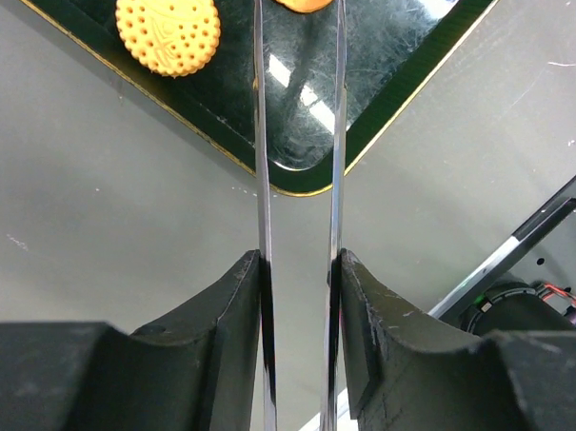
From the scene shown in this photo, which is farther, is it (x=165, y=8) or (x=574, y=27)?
(x=574, y=27)

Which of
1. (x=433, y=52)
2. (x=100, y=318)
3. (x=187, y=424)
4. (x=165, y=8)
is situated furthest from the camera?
(x=100, y=318)

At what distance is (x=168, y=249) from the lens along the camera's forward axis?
238 millimetres

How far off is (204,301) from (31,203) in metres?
0.179

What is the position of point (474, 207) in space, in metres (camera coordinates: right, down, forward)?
(0.129, -0.005, 0.253)

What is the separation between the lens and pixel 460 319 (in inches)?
10.98

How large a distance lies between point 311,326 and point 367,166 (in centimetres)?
12.5

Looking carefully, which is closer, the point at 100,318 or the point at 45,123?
the point at 45,123

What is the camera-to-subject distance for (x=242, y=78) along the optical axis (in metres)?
0.202

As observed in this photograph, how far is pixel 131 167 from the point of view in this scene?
0.711 ft

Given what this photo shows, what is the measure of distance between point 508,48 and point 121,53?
8.57 inches

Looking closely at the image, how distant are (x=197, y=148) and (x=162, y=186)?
0.104ft

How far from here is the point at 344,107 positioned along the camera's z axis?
213 mm

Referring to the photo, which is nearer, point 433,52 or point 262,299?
point 262,299

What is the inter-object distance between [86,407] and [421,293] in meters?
0.269

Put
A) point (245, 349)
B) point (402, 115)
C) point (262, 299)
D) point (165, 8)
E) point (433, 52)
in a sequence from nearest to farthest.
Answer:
point (245, 349), point (262, 299), point (165, 8), point (433, 52), point (402, 115)

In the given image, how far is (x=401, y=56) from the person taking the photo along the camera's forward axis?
20.7 centimetres

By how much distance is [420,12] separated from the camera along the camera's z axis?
19.9cm

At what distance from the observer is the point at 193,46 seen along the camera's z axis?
0.183m

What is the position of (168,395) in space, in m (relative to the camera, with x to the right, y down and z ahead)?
(-0.017, 0.026, 0.055)

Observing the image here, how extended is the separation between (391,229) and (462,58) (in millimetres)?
114

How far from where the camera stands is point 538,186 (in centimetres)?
25.2

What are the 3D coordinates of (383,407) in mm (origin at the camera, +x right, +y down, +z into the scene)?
(18, 35, 68)
